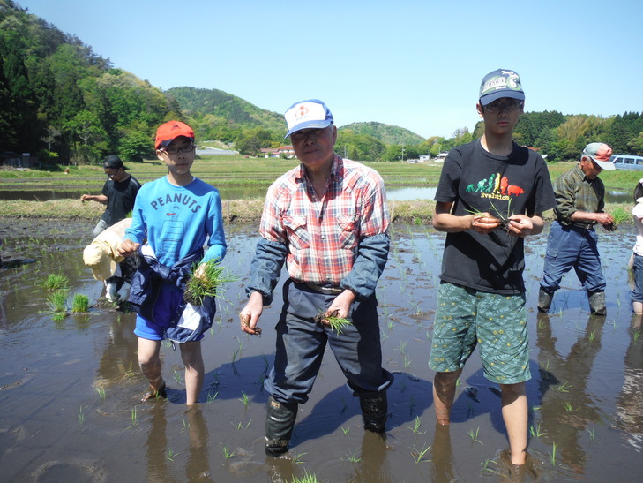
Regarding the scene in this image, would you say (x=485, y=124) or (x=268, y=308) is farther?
(x=268, y=308)

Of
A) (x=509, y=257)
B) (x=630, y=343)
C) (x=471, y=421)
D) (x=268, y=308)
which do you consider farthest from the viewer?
(x=268, y=308)

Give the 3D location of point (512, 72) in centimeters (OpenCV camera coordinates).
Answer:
(104, -92, 245)

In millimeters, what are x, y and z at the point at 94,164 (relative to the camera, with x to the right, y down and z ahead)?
(-26143, -8850, 52031)

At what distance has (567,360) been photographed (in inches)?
161

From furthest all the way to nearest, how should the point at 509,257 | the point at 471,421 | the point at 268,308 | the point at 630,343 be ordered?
the point at 268,308 → the point at 630,343 → the point at 471,421 → the point at 509,257

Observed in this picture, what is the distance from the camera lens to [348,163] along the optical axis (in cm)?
255

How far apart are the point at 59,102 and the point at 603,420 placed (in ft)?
218

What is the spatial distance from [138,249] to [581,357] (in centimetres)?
393

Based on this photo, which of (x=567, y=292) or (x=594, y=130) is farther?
(x=594, y=130)

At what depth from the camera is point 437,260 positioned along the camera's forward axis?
322 inches

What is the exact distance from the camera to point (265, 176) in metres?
34.7

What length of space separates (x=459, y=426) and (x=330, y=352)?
156cm

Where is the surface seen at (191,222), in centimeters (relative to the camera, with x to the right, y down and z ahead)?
(-86, -12, 299)

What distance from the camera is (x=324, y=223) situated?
247 centimetres

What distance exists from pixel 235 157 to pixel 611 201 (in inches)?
2524

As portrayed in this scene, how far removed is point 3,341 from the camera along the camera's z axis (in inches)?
177

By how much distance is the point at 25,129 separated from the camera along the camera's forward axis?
43.7 metres

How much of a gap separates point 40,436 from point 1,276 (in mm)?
5141

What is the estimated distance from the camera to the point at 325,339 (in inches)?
105

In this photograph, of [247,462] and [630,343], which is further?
[630,343]

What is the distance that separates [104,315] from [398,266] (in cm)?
456

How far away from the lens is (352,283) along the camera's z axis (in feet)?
7.65
